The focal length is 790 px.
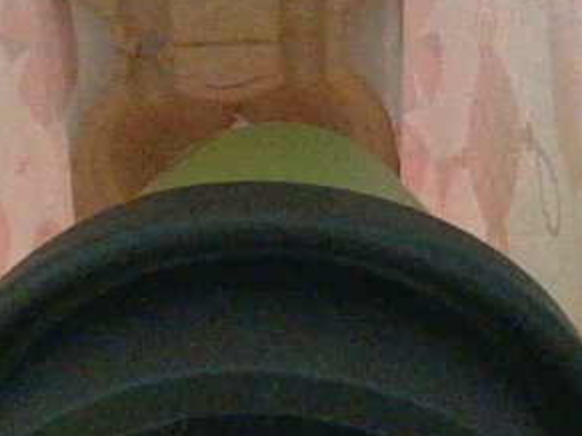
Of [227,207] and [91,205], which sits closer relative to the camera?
[227,207]

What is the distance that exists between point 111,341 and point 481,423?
0.037m

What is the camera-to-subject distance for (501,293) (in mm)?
83

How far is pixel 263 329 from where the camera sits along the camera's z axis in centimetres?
7.6

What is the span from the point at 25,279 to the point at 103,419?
0.062ft

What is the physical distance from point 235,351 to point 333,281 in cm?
1.5

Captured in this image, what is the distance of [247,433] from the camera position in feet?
0.249

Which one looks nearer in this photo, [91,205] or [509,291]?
[509,291]

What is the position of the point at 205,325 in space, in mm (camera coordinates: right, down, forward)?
(-8, 11, 76)

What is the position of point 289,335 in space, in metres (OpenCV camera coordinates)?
(0.000, 0.011, 0.075)

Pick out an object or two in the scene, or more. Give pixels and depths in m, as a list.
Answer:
- black-lidded green paper coffee cup (259, 403): 0.071 m

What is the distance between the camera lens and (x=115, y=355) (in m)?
0.075

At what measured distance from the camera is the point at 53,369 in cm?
7.8

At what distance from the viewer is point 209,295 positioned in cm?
8.0

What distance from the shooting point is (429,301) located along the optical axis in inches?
3.33

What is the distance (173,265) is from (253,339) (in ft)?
0.045

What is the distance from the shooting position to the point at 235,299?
0.261 feet
